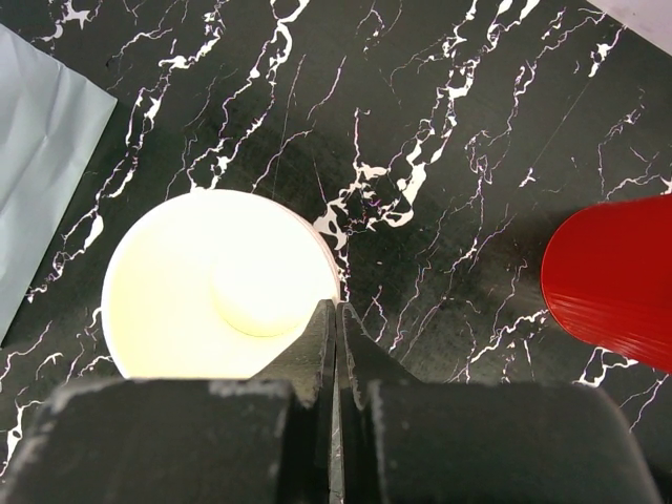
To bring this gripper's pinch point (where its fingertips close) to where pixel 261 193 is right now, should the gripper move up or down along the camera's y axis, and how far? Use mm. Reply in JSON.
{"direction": "up", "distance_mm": 66}

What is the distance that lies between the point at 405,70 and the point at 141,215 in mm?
223

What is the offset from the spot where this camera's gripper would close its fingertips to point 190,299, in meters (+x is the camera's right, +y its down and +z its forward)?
(-0.064, 0.000, 0.030)

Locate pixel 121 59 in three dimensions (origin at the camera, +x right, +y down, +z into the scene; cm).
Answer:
(-16.2, -14.6, 30.2)

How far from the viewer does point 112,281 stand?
149 millimetres

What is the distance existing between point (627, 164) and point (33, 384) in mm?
474

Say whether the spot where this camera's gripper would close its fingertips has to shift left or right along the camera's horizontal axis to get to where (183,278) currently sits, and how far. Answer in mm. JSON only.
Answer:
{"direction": "left", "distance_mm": 65}

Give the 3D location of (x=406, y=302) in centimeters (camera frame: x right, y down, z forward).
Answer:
(4.9, 3.4, 30.4)

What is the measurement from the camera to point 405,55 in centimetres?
29.9

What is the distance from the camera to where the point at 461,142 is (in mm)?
300

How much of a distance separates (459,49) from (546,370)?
0.245m

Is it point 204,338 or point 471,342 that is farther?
point 471,342

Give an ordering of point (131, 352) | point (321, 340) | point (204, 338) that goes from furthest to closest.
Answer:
point (204, 338) → point (131, 352) → point (321, 340)

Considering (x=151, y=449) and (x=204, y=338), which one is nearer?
(x=151, y=449)

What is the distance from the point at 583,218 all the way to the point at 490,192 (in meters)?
0.064

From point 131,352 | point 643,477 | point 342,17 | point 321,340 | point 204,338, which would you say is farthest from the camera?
point 342,17

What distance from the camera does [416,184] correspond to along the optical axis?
30.2 cm

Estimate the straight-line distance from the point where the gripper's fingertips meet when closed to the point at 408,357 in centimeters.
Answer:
17.3

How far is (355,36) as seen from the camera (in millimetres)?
299

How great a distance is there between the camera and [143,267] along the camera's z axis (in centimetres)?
15.8

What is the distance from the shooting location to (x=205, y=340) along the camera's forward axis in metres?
0.177

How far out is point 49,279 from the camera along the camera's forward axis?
30.6cm

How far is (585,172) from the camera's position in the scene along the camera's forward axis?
30.0 cm

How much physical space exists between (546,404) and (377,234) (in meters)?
0.271

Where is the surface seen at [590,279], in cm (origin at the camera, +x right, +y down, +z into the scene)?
(14.9, 1.4, 24.3)

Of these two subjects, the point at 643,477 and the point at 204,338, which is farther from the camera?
the point at 204,338

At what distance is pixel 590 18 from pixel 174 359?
355 mm
